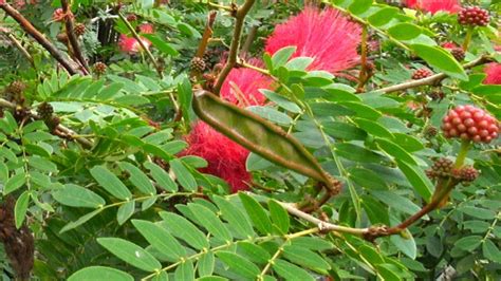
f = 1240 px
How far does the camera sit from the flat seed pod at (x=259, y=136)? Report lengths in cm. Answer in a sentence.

The flat seed pod at (x=259, y=136) appears at a camera distance of 68.3 cm.

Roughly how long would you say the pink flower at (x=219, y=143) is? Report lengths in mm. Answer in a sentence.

The true length of the pink flower at (x=219, y=143), not its pixel size, is 76 mm.

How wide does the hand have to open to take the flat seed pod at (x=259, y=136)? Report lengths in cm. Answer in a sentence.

The flat seed pod at (x=259, y=136) is approximately 1.9 cm in width.

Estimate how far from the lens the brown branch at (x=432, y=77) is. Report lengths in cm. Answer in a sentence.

The range from the camera to the brown branch at (x=432, y=77) is 83.0 cm.

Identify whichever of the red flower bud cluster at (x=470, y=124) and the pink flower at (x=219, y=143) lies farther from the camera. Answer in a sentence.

Of the red flower bud cluster at (x=470, y=124) and the pink flower at (x=219, y=143), the more remote from the camera is the pink flower.

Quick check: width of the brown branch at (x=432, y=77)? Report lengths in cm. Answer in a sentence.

The real-world width of the brown branch at (x=432, y=77) is close to 0.5 cm.

